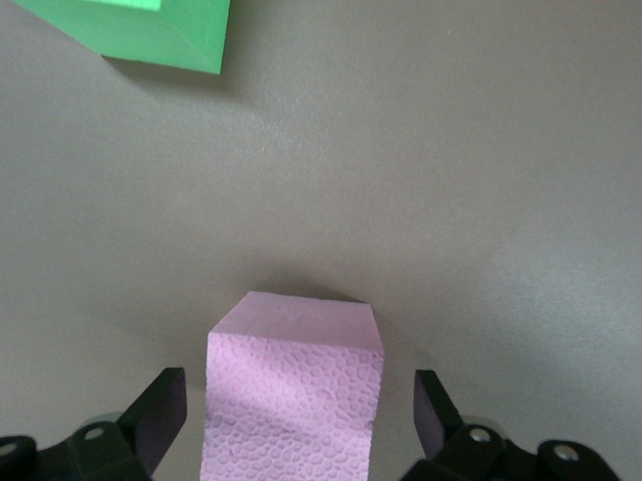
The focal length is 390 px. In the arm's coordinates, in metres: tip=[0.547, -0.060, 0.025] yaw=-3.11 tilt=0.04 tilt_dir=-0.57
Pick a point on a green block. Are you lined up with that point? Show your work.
Green block: pixel (179, 34)
Where the gripper would land: (299, 391)
Error right in the image ≈ -0.040 m
Error up in the image ≈ 0.141 m
Image right, in the arm's axes = (cos(yaw), sin(yaw)) = (cos(-3.11), sin(-3.11)) = (-1.000, -0.032)
Image up, in the arm's axes = (-sin(yaw), cos(yaw)) = (0.032, -1.000)
Move = error right · image right + error up · image up = -0.040 · (-1.000, -0.032) + 0.141 · (0.032, -1.000) = (0.045, -0.140) m
Goal = tip + move = (0.547, -0.060) + (0.045, -0.140) = (0.592, -0.200) m
Length of the move = √(0.045² + (-0.140)²) = 0.147 m
Lined up (within 0.02 m)? 0.147 ≥ 0.02, so no
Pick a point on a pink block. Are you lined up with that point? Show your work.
Pink block: pixel (295, 363)
Where the gripper would land: (299, 391)
Error right in the image ≈ 0.003 m
Error up in the image ≈ 0.024 m
Image right, in the arm's axes = (cos(yaw), sin(yaw)) = (cos(-3.11), sin(-3.11)) = (-1.000, -0.032)
Image up, in the arm's axes = (-sin(yaw), cos(yaw)) = (0.032, -1.000)
Move = error right · image right + error up · image up = 0.003 · (-1.000, -0.032) + 0.024 · (0.032, -1.000) = (-0.002, -0.024) m
Goal = tip + move = (0.547, -0.060) + (-0.002, -0.024) = (0.545, -0.084) m
Length of the move = √((-0.002)² + (-0.024)²) = 0.024 m
Lined up (within 0.02 m)? 0.024 ≥ 0.02, so no
